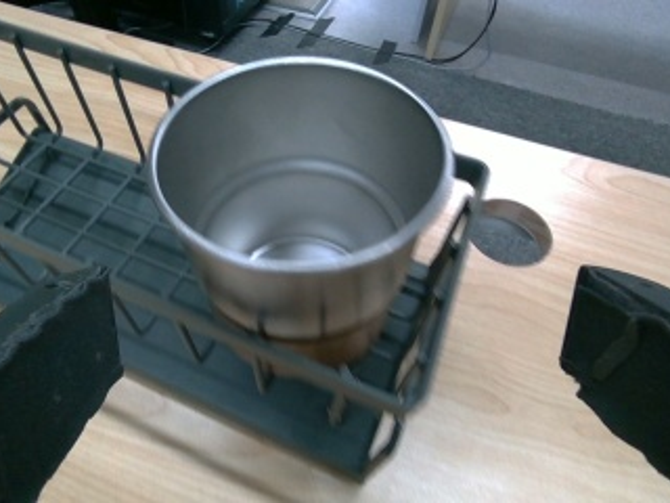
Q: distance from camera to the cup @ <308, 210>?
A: 7.0 in.
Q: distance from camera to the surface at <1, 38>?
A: 7.8 in.
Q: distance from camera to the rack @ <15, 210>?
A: 8.8 in.
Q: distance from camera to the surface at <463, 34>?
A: 64.6 in.
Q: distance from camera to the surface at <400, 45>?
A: 62.2 in.
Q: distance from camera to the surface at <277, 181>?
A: 6.8 in.
